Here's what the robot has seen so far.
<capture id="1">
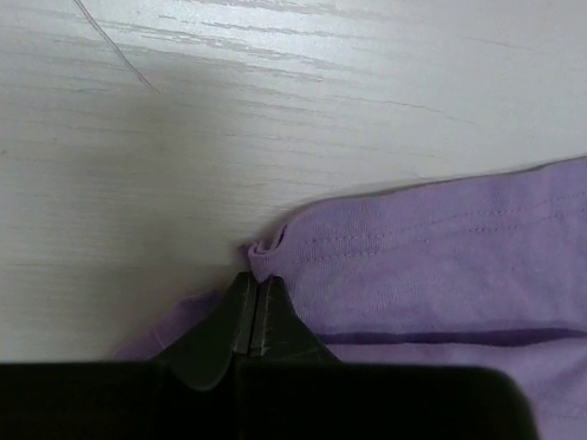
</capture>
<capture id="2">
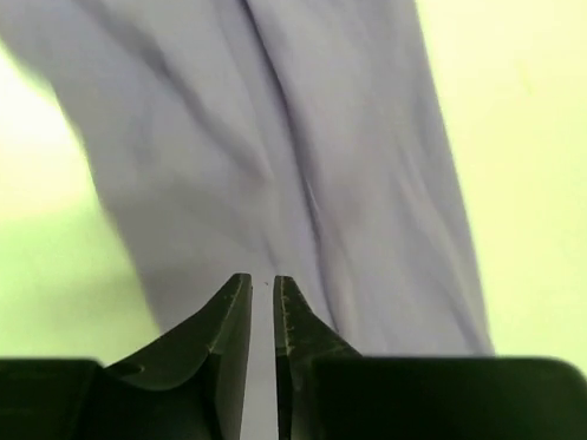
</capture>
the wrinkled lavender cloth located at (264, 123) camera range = 26.9 cm.
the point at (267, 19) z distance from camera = 26.0 cm.
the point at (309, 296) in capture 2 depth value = 29.8 cm.
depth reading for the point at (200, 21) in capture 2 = 24.8 cm.
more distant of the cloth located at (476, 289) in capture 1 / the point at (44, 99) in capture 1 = The cloth located at (476, 289) in capture 1.
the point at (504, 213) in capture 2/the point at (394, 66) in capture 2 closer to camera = The point at (394, 66) in capture 2.
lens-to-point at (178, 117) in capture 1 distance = 13.2 cm.
